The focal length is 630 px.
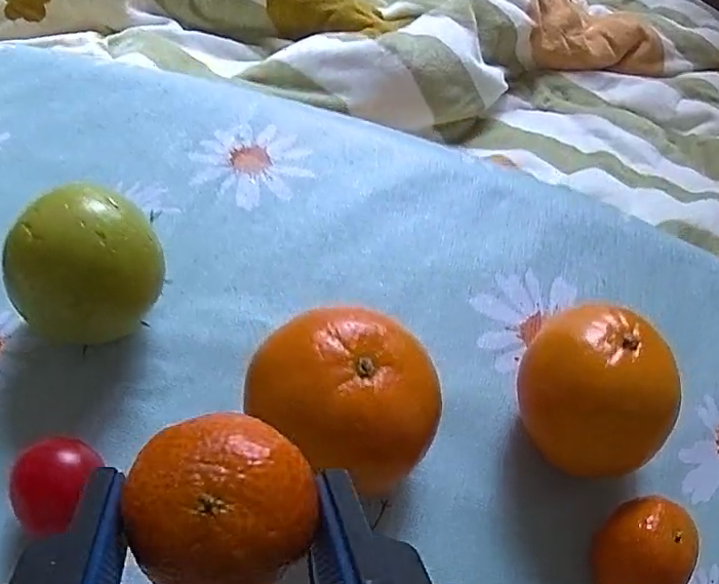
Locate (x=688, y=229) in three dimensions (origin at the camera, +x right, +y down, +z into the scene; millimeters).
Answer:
(289, -56, 492)

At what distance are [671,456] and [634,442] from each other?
57 mm

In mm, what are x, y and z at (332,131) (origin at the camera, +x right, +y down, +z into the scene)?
(-11, -77, 298)

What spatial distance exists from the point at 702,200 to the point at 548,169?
0.519 feet

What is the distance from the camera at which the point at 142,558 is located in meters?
0.098

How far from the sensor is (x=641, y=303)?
10.43 inches

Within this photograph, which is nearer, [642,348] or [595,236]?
[642,348]

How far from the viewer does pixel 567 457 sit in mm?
192

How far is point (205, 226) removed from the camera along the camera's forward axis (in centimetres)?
25.1

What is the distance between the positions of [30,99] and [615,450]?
313 mm

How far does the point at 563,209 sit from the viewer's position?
292 mm

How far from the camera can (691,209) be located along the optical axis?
0.520 metres

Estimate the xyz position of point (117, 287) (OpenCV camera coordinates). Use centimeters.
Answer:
(-7.5, -0.2, 18.6)

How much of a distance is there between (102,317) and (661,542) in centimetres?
19.2

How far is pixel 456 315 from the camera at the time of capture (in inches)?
9.59

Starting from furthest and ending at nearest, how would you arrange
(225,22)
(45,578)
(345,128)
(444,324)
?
(225,22) → (345,128) → (444,324) → (45,578)

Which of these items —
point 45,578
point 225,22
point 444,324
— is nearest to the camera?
point 45,578

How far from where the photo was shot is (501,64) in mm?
674

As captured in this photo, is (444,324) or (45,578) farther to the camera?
(444,324)

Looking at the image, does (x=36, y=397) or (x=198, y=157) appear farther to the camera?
(x=198, y=157)

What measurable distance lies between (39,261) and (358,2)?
2.030ft

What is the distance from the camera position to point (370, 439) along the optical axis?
0.165m

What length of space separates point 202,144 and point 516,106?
0.490 metres
